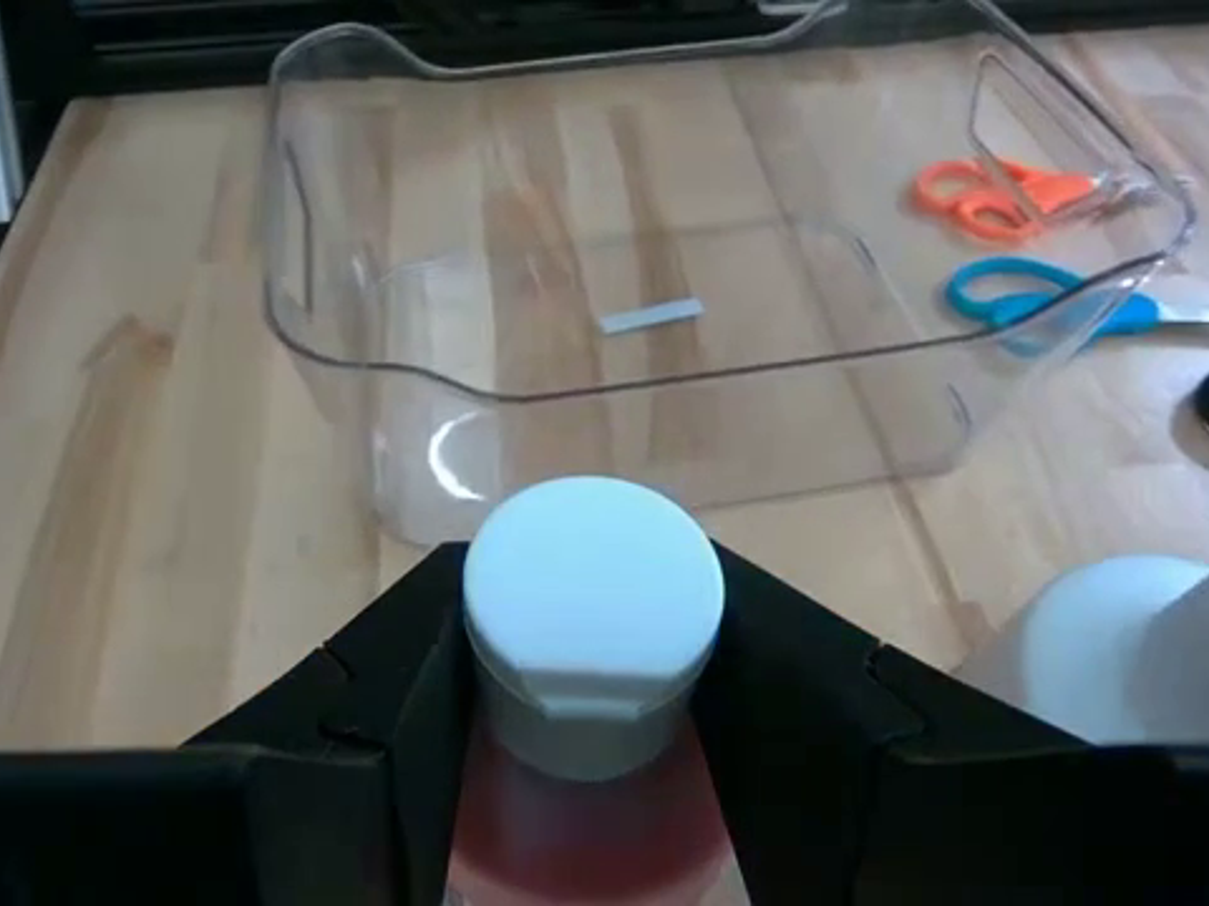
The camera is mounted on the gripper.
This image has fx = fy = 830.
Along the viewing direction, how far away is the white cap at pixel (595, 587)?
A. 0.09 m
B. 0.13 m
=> A. 0.09 m
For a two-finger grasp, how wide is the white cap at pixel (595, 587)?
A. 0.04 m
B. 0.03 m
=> B. 0.03 m
